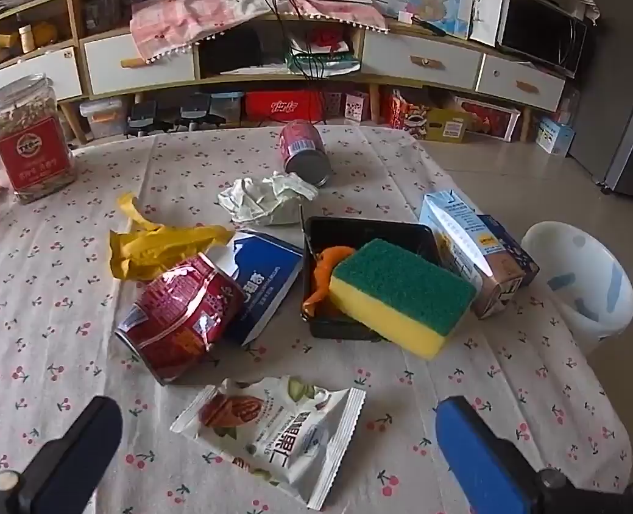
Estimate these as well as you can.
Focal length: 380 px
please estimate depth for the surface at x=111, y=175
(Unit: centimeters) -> 41
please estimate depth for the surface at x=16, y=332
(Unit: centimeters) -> 24
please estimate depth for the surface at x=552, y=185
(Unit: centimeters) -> 125
